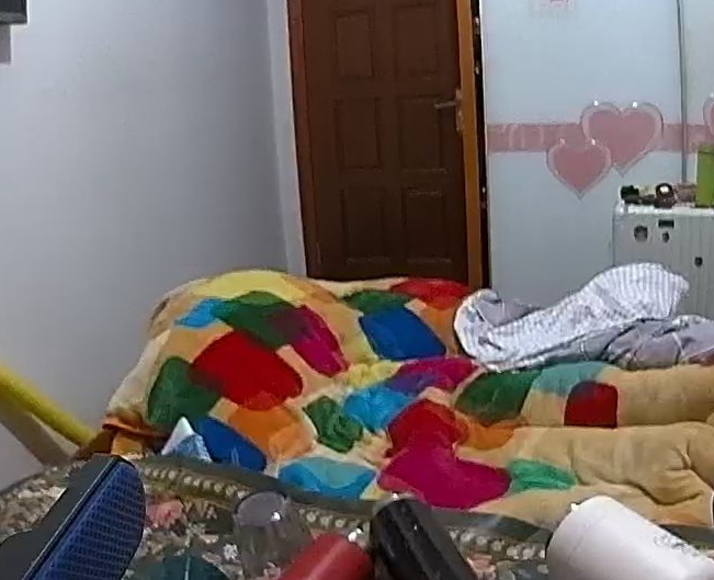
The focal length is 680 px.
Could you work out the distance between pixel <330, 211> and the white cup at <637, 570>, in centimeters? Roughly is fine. The distance of pixel <330, 211> from the white cup at <637, 570> is about 285 centimeters.
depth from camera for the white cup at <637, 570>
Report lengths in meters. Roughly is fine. The camera is separated from the white cup at <637, 570> by 0.43 meters.
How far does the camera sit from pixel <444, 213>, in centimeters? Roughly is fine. From the viewpoint of this photo, pixel <444, 213> is 303 centimeters away.
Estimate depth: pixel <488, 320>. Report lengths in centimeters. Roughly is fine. Looking through the camera, pixel <488, 320> is about 130 centimeters away.
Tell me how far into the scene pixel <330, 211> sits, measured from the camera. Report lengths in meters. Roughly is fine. Pixel <330, 211> appears at a camera distance of 3.20 meters.
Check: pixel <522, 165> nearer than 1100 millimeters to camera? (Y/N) N.
